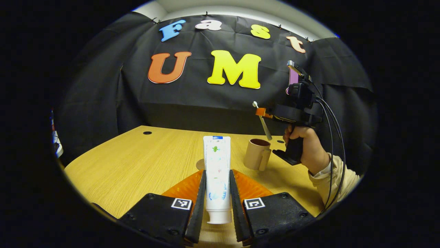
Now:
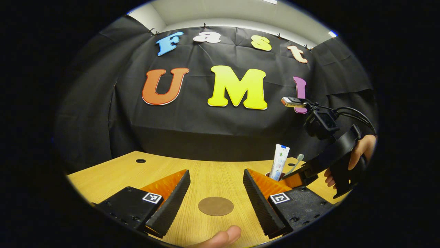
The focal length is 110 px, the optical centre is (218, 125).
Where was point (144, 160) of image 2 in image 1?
[150, 132]
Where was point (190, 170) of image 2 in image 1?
[191, 137]
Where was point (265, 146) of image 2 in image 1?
[257, 119]
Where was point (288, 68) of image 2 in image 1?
[285, 56]
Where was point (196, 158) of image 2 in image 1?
[195, 129]
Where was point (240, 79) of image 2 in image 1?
[237, 62]
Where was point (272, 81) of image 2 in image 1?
[266, 66]
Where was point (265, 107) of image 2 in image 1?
[258, 87]
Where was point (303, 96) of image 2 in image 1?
[296, 81]
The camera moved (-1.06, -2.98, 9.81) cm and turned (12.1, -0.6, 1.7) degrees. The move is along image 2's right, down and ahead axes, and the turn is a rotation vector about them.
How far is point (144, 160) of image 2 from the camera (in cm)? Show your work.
Same point in image 1: (150, 132)
Lens distortion: too large to triangulate
Depth ≈ 42.0 cm
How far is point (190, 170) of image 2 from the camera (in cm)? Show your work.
Same point in image 1: (191, 137)
Lens distortion: too large to triangulate
Depth ≈ 42.0 cm
